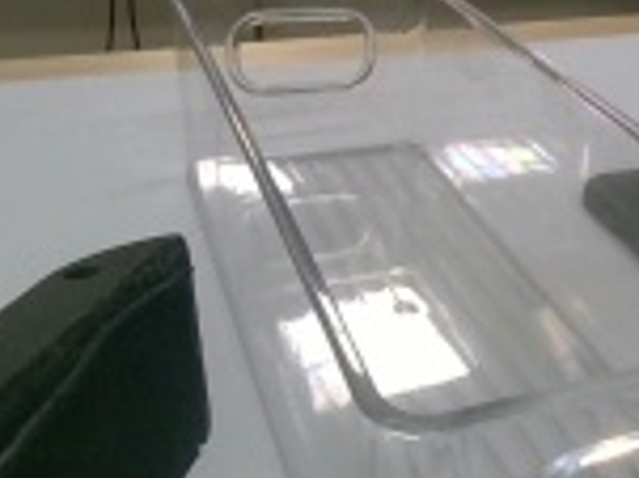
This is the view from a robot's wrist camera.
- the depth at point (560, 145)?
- 26.2 centimeters
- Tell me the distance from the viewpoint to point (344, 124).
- 37.6 centimeters
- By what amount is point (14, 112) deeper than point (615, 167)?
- 19.8 centimeters
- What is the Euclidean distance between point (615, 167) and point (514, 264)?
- 7.6 centimeters
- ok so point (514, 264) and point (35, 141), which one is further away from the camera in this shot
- point (35, 141)
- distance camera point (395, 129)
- 37.7 centimeters
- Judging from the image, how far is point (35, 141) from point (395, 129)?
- 14.4 centimeters
